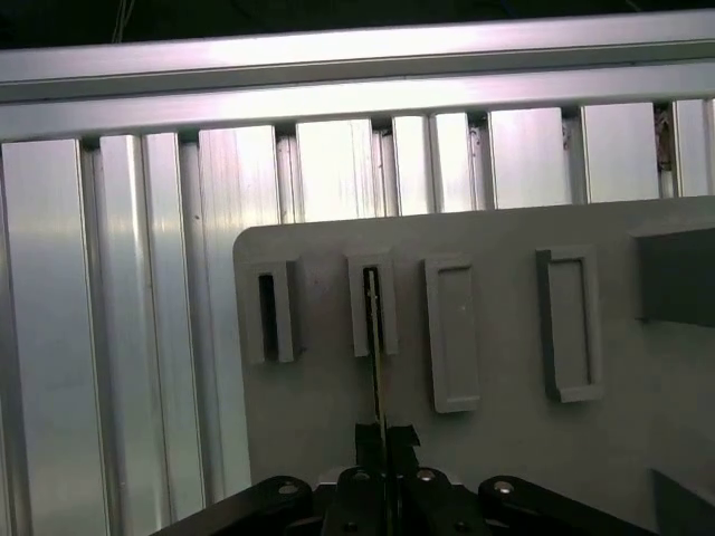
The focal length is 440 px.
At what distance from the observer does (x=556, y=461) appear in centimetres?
17.5

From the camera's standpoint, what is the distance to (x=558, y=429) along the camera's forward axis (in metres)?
0.175

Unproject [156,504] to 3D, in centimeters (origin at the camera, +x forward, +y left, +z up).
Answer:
(18.1, 8.3, -9.6)

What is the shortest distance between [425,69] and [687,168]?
118mm

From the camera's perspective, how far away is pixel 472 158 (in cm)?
18.4

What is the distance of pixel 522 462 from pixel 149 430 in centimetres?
15.2

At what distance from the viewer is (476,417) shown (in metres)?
0.174

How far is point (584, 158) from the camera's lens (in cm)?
18.3

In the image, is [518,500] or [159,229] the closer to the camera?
[518,500]

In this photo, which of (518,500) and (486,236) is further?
(486,236)

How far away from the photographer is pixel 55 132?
0.178 metres

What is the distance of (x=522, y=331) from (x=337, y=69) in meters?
0.130

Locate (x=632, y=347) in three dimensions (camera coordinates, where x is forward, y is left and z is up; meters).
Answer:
(0.176, -0.111, -0.030)

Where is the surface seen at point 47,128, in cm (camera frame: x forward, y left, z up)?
(17.7, 12.6, 5.9)

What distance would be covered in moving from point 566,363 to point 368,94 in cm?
13.2

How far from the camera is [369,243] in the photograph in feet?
0.564

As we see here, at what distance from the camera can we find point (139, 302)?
181 millimetres

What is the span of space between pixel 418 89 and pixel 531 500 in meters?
0.152

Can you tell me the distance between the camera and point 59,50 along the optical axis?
17.6 cm

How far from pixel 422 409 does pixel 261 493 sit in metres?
0.084
